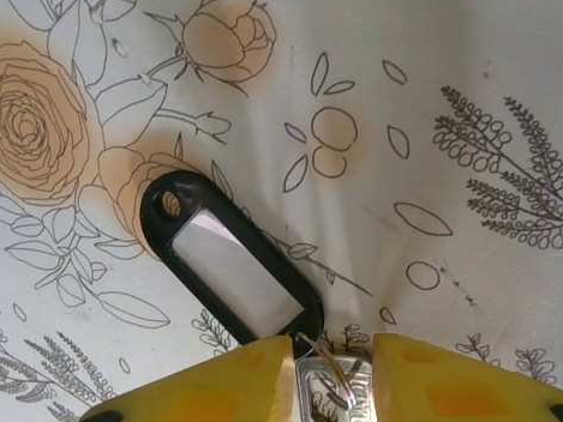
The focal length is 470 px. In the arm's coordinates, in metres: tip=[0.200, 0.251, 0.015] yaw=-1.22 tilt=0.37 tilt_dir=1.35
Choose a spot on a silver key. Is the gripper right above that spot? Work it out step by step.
Silver key: pixel (342, 416)
Where the gripper would land: (340, 344)
Error right in the picture: about 0.001 m
Error up in the picture: about -0.018 m
Picture right, in the arm's axes = (cos(yaw), sin(yaw)) = (cos(-1.22), sin(-1.22)) = (0.344, -0.939)
Picture up, in the arm's axes = (-sin(yaw), cos(yaw)) = (0.939, 0.344)
Move = error right * picture right + error up * picture up = 0.001 * (0.344, -0.939) + (-0.018) * (0.939, 0.344) = (-0.017, -0.007) m
Target = tip + move = (0.200, 0.251) + (-0.017, -0.007) = (0.183, 0.244) m
Length of the move = sqrt((-0.017)^2 + (-0.007)^2) = 0.018 m
Lined up (within 0.02 m)? 0.018 < 0.02, so yes
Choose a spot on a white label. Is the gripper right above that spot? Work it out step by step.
White label: pixel (234, 252)
Where the gripper would land: (340, 344)
Error right in the picture: about -0.022 m
Error up in the picture: about 0.019 m
Picture right, in the arm's axes = (cos(yaw), sin(yaw)) = (cos(-1.22), sin(-1.22)) = (0.344, -0.939)
Picture up, in the arm's axes = (-sin(yaw), cos(yaw)) = (0.939, 0.344)
Move = error right * picture right + error up * picture up = -0.022 * (0.344, -0.939) + 0.019 * (0.939, 0.344) = (0.010, 0.027) m
Target = tip + move = (0.200, 0.251) + (0.010, 0.027) = (0.210, 0.278) m
Length of the move = sqrt(0.010^2 + 0.027^2) = 0.029 m
Lined up (within 0.02 m)? 0.029 >= 0.02, so no
